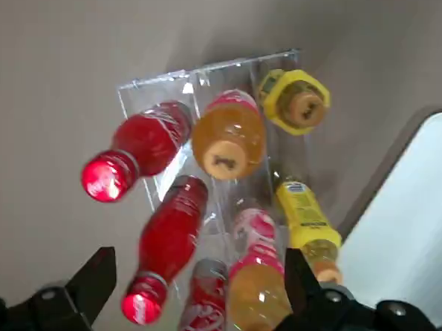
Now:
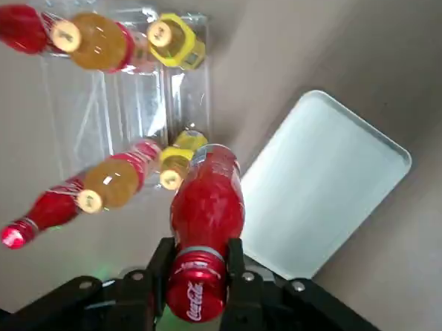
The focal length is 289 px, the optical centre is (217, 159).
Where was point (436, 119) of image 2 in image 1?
out of view
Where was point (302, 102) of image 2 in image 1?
[422, 129]
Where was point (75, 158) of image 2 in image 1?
hidden
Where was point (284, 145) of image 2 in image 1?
[402, 181]
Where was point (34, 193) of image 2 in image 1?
hidden
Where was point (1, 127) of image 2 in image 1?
[69, 207]
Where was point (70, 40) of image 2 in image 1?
[230, 166]
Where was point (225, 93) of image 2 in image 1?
[325, 134]
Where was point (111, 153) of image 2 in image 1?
hidden
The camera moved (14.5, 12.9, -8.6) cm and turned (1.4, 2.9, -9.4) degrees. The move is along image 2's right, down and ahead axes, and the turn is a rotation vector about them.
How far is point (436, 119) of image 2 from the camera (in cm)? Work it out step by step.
Same point in image 1: out of view, so can't triangulate
Estimated depth ≈ 55.7 cm
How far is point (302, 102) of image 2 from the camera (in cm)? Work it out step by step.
Same point in image 1: (422, 129)
Lens distortion: small
Without the rotation = (422, 129) rotated by (-1.4, -2.9, 9.4) degrees = (402, 168)
Shift in x = 402 − 302 = 100 px
Pixels from centre = 402 − 217 = 185 px
Depth = (focal length × move right − pixels from centre × move ahead) / shift = (289 × 14.5 − 185 × (-8.6)) / 100 = (4190.5 − (-1591)) / 100 = 5781.5 / 100 = 57.8 cm
